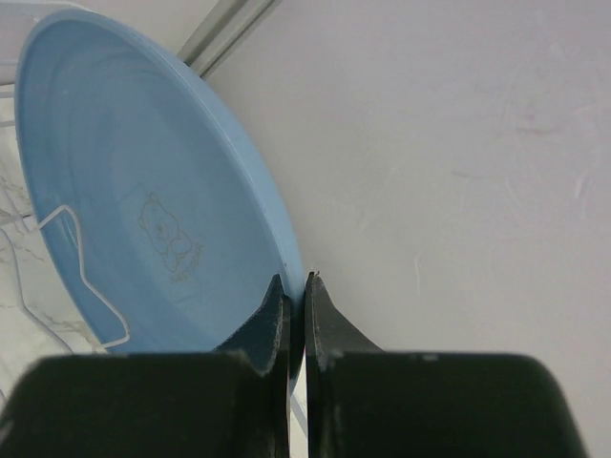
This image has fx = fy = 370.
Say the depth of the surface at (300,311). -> Around 10.8 cm
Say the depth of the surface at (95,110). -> Around 18.6 cm
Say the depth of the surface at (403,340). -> Around 43.4 cm
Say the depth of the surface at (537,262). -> Around 31.8 cm
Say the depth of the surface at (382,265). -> Around 40.6 cm
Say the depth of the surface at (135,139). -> Around 18.5 cm
